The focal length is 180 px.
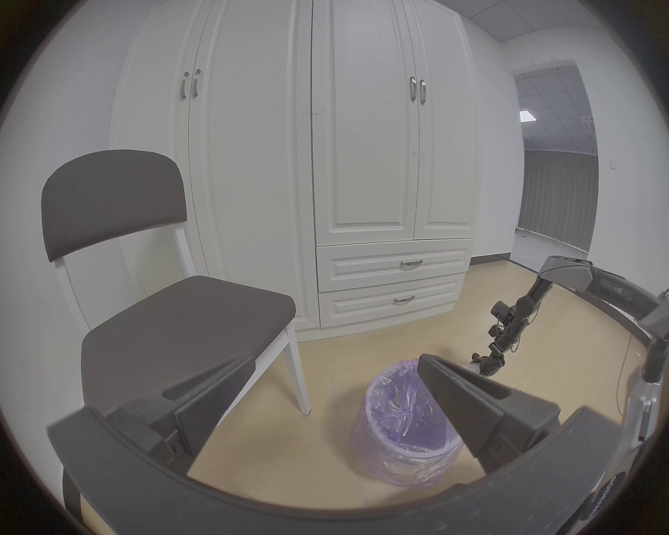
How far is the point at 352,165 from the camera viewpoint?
21.60 inches

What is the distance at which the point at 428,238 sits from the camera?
28.20 inches

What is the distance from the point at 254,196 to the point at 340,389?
2.354ft

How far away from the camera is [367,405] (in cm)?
31.2

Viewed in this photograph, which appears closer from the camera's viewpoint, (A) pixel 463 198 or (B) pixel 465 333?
(A) pixel 463 198

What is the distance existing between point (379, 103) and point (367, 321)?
2.910 ft

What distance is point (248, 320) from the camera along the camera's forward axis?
270 mm

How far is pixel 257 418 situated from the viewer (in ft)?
1.48

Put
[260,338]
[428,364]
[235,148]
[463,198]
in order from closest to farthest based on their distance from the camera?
[428,364], [260,338], [235,148], [463,198]

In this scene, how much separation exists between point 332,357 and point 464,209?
35.10 inches

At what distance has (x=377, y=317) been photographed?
82.2cm

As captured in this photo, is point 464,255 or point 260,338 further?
point 464,255

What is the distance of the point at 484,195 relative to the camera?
4.454 feet

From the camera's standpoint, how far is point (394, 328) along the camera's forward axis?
868 mm

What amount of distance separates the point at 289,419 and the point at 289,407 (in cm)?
4.5

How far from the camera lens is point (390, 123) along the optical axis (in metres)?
0.51

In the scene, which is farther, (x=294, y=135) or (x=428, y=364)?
(x=294, y=135)

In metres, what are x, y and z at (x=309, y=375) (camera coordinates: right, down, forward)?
(-0.093, 0.414, 0.628)

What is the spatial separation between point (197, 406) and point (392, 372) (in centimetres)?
42.8

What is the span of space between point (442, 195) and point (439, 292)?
0.49 m

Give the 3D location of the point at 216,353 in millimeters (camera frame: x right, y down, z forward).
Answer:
(-156, 114, 201)

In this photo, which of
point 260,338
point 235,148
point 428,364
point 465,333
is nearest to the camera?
point 428,364

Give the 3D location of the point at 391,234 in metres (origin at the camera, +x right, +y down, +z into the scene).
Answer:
(0.221, -0.131, 0.673)
